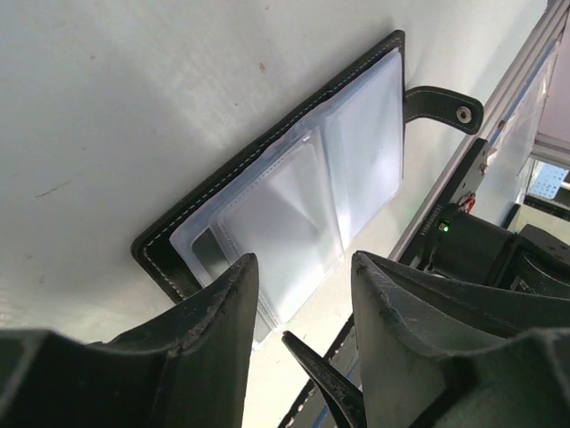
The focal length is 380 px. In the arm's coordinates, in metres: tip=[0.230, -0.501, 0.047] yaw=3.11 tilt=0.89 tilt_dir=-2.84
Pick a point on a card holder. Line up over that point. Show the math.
Card holder: at (282, 207)
Going straight down, the gripper lands at: (262, 237)
Offset right in the picture ≈ 0.012 m
Offset up in the picture ≈ 0.009 m
Picture right, in the arm's axes = (cos(yaw), sin(yaw)) = (cos(3.11), sin(3.11)) = (-1.000, 0.032)
Picture up, in the arm's axes = (-sin(yaw), cos(yaw)) = (-0.032, -1.000)
Move = offset right × picture right + offset up × picture up = 0.012 × (-1.000, 0.032) + 0.009 × (-0.032, -1.000) = (-0.012, -0.009) m
Goal = tip + move = (0.230, -0.501) + (-0.012, -0.009) = (0.218, -0.510) m
Distance to move = √((-0.012)² + (-0.009)²) = 0.015 m
Lined up already (within 0.02 m)? 0.015 < 0.02, so yes
